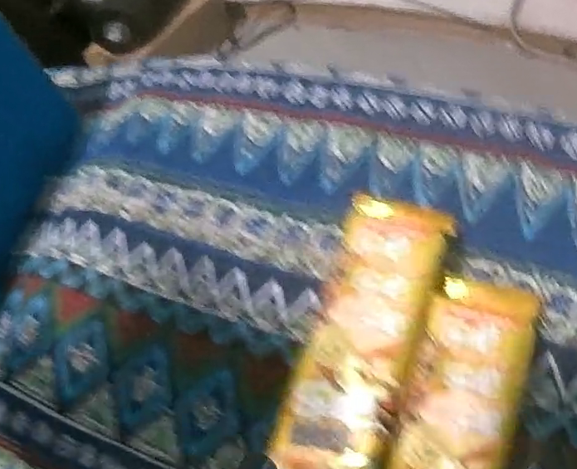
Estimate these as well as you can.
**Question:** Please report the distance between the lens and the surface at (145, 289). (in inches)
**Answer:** 9.5 inches from the camera.

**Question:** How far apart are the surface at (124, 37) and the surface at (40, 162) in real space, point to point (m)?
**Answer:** That's roughly 0.601 meters.

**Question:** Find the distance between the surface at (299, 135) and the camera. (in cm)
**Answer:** The camera is 26.0 centimeters from the surface at (299, 135).

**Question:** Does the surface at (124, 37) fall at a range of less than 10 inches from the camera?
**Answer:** No

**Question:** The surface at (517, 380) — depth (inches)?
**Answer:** Roughly 6.3 inches from the viewpoint.

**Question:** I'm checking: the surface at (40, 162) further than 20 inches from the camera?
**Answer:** No

